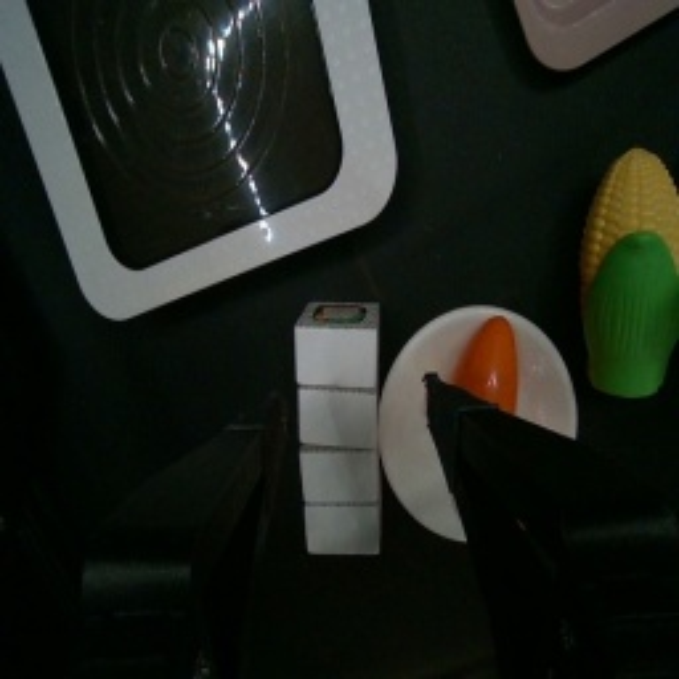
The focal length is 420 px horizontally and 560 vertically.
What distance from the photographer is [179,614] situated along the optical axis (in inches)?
2.73

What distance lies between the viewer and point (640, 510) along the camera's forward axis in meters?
0.072

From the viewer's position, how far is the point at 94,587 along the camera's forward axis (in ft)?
0.228

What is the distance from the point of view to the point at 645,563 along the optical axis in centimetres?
7.1

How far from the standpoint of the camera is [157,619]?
69mm

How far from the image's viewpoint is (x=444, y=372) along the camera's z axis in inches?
9.34

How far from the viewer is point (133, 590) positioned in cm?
6.9
